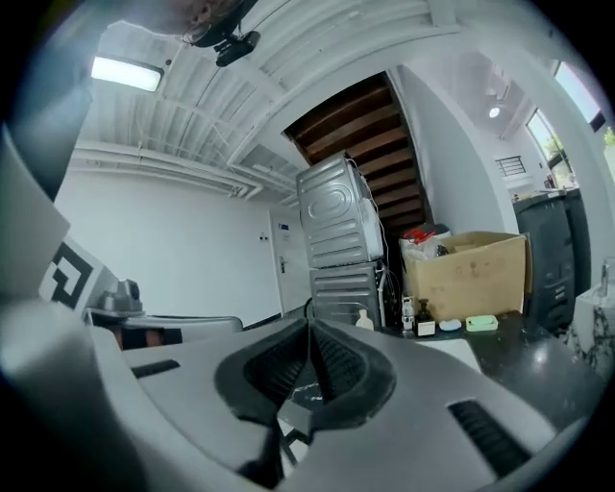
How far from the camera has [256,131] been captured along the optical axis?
1245 mm

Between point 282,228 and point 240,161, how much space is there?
5.176 ft

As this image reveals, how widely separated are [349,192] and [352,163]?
290 millimetres

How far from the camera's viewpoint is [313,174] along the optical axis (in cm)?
111.7

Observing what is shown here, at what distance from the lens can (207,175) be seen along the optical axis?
1.68 m

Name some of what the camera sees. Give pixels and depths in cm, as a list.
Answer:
- bottle (363, 320): 55.6 cm

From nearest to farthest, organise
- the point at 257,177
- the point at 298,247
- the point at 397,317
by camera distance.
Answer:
the point at 397,317 < the point at 257,177 < the point at 298,247

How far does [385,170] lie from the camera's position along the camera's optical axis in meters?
1.65

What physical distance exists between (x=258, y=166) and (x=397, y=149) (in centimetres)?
182.8

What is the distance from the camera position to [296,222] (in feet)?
11.19

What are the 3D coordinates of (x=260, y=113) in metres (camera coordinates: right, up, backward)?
(-0.509, 1.417, -1.192)

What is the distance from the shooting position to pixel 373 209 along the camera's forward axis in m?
1.02

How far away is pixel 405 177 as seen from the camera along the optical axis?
5.243 ft

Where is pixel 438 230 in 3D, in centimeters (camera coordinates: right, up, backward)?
(121.1, 14.9, -108.1)

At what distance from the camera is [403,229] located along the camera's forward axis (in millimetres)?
2244

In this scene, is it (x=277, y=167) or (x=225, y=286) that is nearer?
(x=225, y=286)

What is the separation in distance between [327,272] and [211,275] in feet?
5.58

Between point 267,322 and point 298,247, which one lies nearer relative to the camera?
point 267,322
